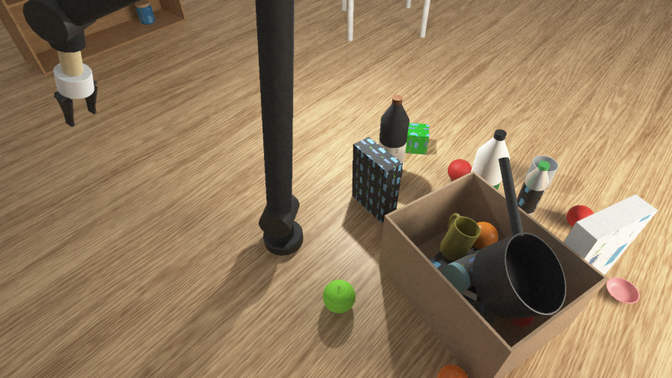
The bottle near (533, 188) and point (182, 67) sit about 162.7 cm from each other.
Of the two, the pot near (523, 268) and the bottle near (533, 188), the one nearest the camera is the pot.
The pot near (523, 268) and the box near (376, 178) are 44.8 cm apart.
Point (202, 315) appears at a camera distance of 107.3 cm.
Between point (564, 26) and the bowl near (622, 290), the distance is 167.2 cm.
